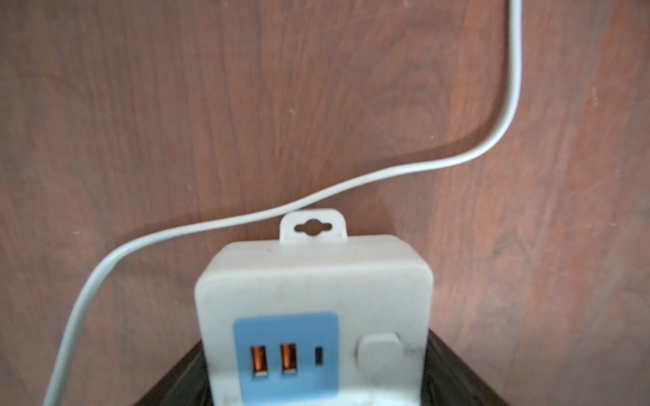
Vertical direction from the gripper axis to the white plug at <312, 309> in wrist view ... Up
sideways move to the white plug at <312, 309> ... Left 3 millimeters
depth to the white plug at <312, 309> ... 65 millimeters
